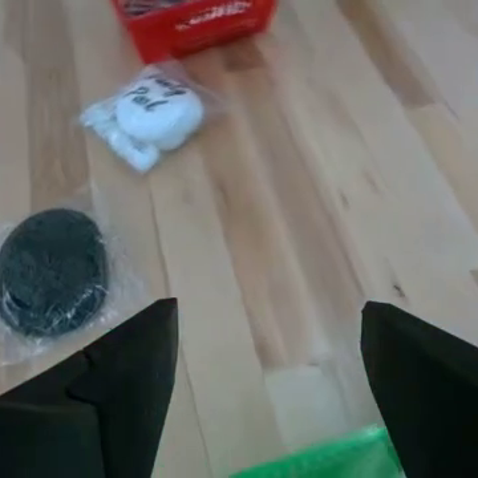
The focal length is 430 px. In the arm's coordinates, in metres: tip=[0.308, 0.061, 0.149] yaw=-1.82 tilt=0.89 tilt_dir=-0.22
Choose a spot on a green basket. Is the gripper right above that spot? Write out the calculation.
Green basket: pixel (359, 456)
Going straight down, the gripper lands at: (255, 414)
Gap right in the image: about 0.047 m
Gap up in the image: about -0.024 m
Image right, in the arm's axes = (cos(yaw), sin(yaw)) = (cos(-1.82), sin(-1.82)) = (-0.247, -0.969)
Image up, in the arm's axes = (-sin(yaw), cos(yaw)) = (0.969, -0.247)
Move = gap right * image right + gap up * image up = 0.047 * (-0.247, -0.969) + (-0.024) * (0.969, -0.247) = (-0.035, -0.040) m
New position = tip + move = (0.308, 0.061) + (-0.035, -0.040) = (0.273, 0.021) m
Length of the move = sqrt((-0.035)^2 + (-0.040)^2) = 0.053 m
Lined up (within 0.02 m)? 0.053 >= 0.02, so no
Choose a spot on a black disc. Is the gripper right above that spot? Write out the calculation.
Black disc: pixel (52, 256)
Going straight down, the gripper lands at: (255, 414)
Gap right in the image: about -0.136 m
Gap up in the image: about 0.099 m
Image right, in the arm's axes = (cos(yaw), sin(yaw)) = (cos(-1.82), sin(-1.82)) = (-0.247, -0.969)
Image up, in the arm's axes = (-sin(yaw), cos(yaw)) = (0.969, -0.247)
Move = gap right * image right + gap up * image up = -0.136 * (-0.247, -0.969) + 0.099 * (0.969, -0.247) = (0.130, 0.107) m
New position = tip + move = (0.308, 0.061) + (0.130, 0.107) = (0.438, 0.168) m
Length of the move = sqrt(0.130^2 + 0.107^2) = 0.168 m
Lined up (within 0.02 m)? 0.168 >= 0.02, so no
